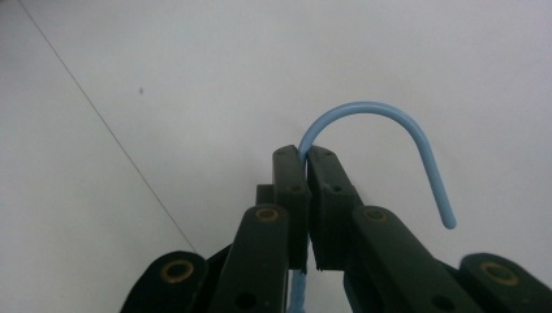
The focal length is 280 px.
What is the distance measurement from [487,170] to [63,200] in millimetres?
234

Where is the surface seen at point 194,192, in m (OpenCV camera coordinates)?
(-0.044, 0.020, 0.154)

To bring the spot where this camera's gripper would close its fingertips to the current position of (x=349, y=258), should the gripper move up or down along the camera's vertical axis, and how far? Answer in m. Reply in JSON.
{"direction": "down", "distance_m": 0.020}

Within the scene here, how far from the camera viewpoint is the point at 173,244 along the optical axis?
5.82 inches

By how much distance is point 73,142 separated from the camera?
0.161 metres

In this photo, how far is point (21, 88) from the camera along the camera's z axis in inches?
6.63

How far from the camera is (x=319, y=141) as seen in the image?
0.527 feet

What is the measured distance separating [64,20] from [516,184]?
28.7 cm

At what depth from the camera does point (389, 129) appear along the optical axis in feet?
0.532

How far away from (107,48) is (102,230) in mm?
109

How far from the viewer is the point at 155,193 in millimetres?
154

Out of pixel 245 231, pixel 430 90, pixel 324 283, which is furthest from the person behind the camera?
pixel 430 90

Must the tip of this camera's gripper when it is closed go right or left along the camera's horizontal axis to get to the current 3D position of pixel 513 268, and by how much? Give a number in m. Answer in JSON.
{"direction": "right", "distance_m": 0.038}

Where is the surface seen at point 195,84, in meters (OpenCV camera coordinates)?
(-0.048, -0.043, 0.169)

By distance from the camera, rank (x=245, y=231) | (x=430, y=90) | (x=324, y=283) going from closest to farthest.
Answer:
(x=245, y=231)
(x=324, y=283)
(x=430, y=90)

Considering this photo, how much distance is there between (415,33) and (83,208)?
0.220 meters

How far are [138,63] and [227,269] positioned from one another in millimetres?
161

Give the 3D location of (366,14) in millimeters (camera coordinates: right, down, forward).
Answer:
(58, -90, 179)

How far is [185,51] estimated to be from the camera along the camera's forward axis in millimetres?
174

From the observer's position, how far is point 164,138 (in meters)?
0.161

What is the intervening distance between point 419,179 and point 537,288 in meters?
0.110

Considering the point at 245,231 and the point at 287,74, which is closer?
the point at 245,231

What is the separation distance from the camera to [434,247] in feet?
0.482

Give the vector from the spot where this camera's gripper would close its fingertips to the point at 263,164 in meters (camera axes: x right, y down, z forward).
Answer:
(-0.015, -0.002, 0.045)

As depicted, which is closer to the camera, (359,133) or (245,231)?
(245,231)

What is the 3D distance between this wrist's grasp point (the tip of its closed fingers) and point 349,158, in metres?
0.056
